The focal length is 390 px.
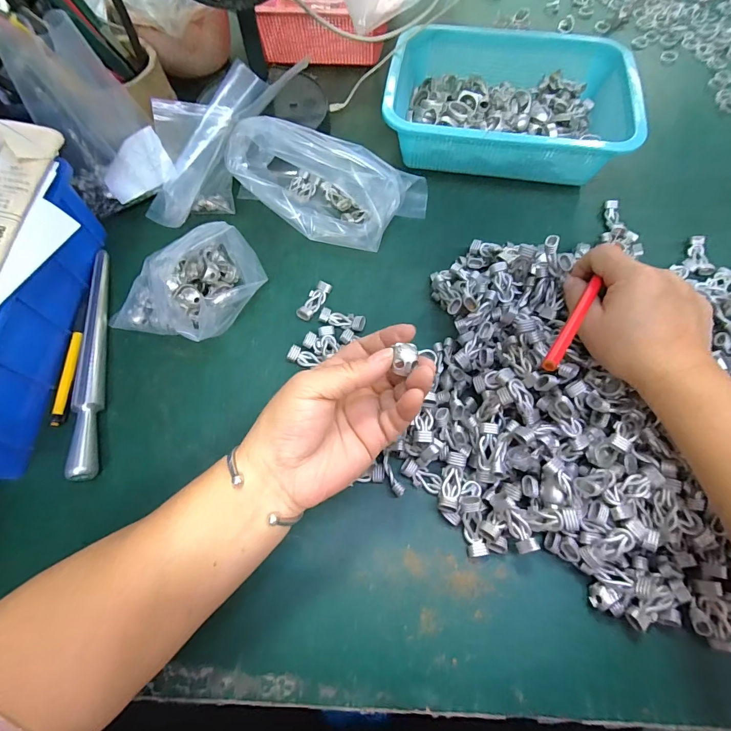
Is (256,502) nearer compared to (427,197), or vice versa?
(256,502)

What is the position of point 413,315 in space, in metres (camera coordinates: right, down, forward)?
(0.048, -0.050, 0.396)

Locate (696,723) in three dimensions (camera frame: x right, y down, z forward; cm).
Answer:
(21.9, 23.6, 26.1)

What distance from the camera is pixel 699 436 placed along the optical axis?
234 mm

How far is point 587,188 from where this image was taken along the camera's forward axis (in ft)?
1.544

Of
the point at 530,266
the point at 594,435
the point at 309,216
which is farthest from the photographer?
the point at 309,216

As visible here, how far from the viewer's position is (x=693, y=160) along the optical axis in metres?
0.492

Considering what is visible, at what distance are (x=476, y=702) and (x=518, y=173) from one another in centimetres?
50.3

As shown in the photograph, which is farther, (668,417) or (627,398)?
(627,398)

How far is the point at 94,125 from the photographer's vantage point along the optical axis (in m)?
0.386

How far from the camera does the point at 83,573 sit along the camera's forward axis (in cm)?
21.8

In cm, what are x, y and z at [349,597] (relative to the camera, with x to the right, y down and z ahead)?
(-1.2, 17.4, 29.5)

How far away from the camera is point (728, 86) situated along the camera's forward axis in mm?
543

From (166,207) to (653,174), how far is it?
1.887 ft

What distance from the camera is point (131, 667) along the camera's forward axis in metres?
0.211

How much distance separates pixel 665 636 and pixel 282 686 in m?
0.272

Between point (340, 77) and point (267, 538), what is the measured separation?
600 millimetres

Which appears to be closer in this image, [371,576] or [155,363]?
[371,576]

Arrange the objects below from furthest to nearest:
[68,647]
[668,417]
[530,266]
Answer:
1. [530,266]
2. [668,417]
3. [68,647]

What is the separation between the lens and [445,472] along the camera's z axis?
319 mm

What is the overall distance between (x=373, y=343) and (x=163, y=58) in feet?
1.720

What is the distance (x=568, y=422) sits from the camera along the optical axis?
0.300 m

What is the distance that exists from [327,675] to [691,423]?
29.0 centimetres
